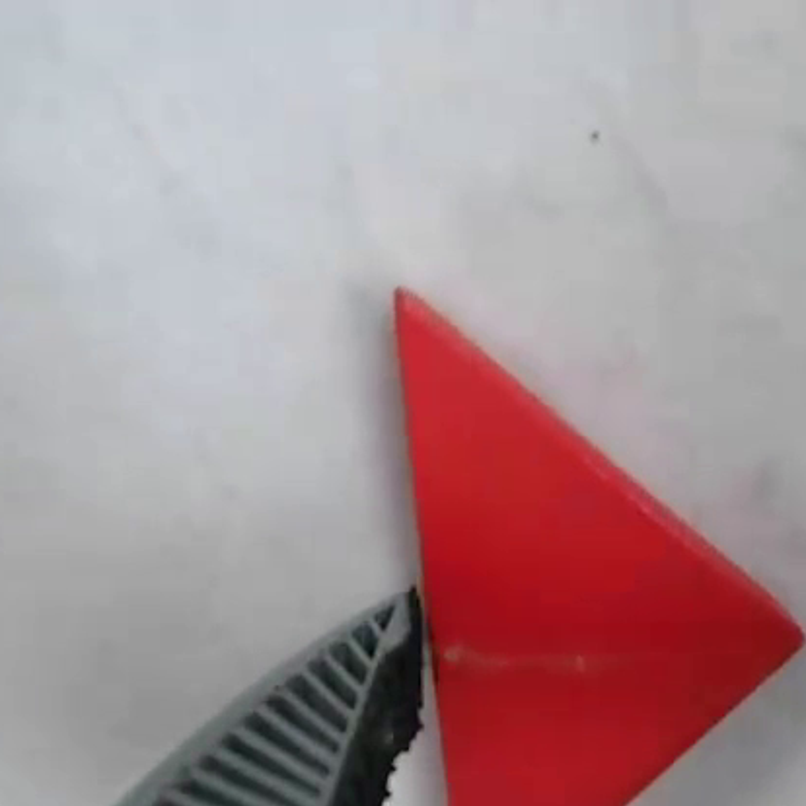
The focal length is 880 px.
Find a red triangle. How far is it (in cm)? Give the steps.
Pixel: (598, 637)
Edge pixels: (430, 613), (745, 575)
Size in the image = √((745 − 430)² + (613 − 575)²) = 317 px
True size ≈ 4.1 cm
Depth = focal length × true size ÷ size in the image = 880 × 4.1 ÷ 317 = 11.4 cm
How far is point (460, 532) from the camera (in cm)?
11.2
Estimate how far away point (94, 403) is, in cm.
10.8
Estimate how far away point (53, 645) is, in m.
0.122
